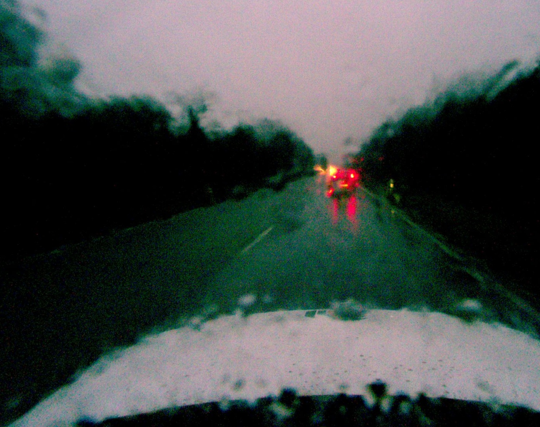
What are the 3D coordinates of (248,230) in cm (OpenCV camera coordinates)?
(-50, 40, 994)

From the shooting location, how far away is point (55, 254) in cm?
829

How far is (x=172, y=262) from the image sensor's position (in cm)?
691

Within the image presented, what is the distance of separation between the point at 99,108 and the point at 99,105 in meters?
0.18

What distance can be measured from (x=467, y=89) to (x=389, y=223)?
998 cm

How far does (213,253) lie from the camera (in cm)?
730

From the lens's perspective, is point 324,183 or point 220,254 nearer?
point 220,254

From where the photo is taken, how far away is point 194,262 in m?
6.77

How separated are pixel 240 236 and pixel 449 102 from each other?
18301 mm

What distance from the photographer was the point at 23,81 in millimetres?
15830

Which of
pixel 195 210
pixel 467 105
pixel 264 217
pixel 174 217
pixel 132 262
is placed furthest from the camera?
pixel 467 105

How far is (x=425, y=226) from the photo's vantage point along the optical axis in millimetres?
9426

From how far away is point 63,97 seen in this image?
15084mm

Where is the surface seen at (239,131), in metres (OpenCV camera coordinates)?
(-3.34, -9.21, 42.67)

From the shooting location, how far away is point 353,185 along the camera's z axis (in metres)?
23.3

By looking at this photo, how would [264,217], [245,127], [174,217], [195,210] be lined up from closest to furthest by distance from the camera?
1. [264,217]
2. [174,217]
3. [195,210]
4. [245,127]

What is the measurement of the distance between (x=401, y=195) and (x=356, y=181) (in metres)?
5.54

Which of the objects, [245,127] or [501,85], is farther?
[245,127]

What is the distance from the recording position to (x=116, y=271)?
653cm

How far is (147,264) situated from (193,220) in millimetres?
5642

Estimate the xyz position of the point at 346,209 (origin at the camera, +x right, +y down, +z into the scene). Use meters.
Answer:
(4.91, -0.23, 23.46)

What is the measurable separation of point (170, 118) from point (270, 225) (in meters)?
18.0

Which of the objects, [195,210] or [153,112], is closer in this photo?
[195,210]
